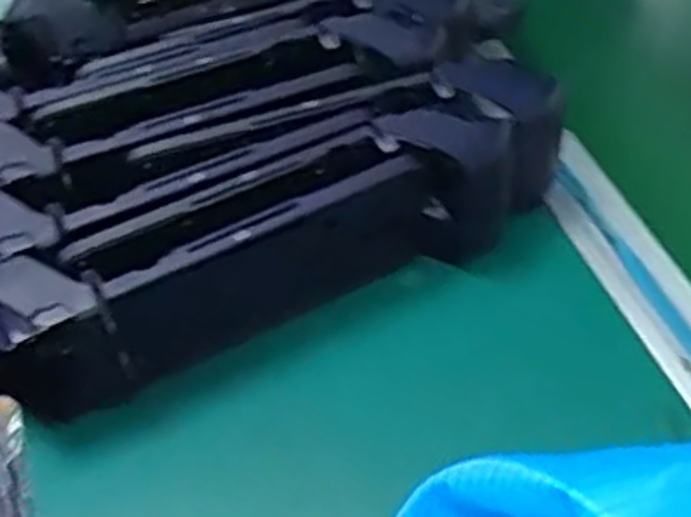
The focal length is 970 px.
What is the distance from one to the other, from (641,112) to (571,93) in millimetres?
56

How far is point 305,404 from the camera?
0.487m

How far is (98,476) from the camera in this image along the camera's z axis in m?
0.461

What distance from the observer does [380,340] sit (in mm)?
498

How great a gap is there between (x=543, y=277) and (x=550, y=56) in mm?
306

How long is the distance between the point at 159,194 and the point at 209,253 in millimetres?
45

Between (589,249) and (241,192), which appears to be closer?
(241,192)

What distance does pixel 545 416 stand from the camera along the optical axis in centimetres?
47.5

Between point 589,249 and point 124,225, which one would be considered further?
point 589,249

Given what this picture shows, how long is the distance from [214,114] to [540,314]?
19.5cm

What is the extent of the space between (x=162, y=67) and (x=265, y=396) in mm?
183

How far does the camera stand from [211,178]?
1.517 feet

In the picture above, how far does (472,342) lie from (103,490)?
0.636 feet

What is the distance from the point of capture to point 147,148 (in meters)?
0.477

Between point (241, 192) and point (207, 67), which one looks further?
point (207, 67)

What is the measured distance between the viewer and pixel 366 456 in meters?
0.477

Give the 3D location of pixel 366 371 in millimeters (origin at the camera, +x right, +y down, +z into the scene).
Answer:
(10, 57, 492)

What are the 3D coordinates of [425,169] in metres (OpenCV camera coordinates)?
(0.039, -0.043, 0.474)

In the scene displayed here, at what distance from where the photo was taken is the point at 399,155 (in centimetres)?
46.4

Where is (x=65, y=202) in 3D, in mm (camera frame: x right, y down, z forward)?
(-133, -26, 457)

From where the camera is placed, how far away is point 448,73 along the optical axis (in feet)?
1.642
